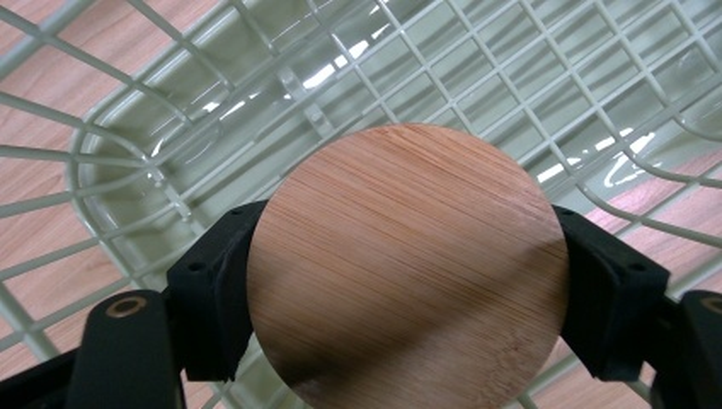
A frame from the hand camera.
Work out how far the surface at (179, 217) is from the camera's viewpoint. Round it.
It's about 8 inches away.
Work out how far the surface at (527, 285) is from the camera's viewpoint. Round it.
It's about 3 inches away.
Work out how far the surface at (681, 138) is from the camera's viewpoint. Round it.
It's about 8 inches away.
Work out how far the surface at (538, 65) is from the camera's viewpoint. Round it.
It's about 8 inches away.
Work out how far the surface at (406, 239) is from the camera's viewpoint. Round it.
It's about 3 inches away.
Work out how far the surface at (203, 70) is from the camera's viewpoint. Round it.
It's about 8 inches away.
